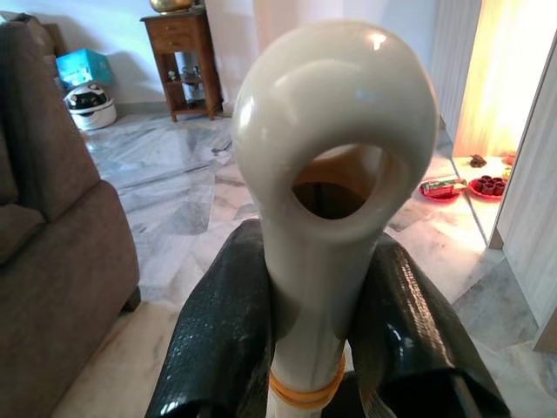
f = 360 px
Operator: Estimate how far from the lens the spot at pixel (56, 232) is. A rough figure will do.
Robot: 79 centimeters
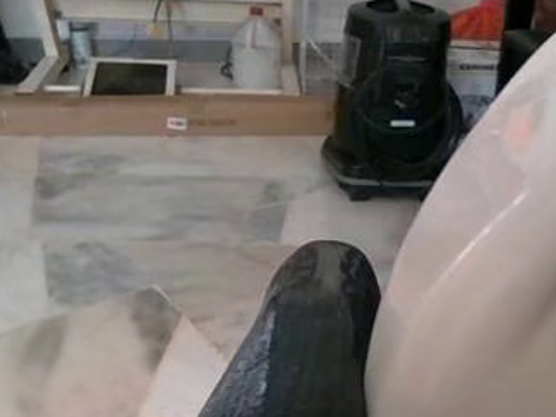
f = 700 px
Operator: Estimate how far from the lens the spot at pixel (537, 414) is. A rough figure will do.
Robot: 5 centimeters
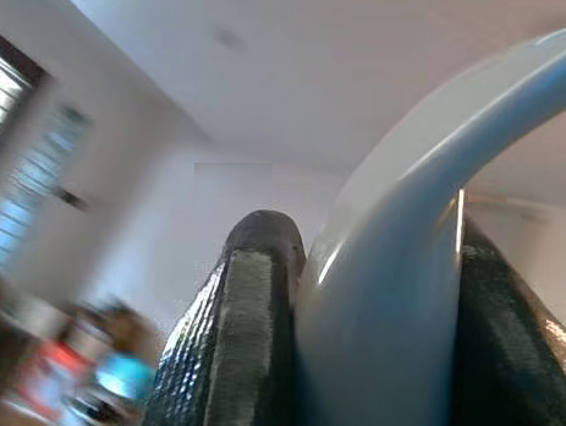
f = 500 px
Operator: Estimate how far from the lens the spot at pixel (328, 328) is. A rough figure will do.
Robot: 6 centimeters
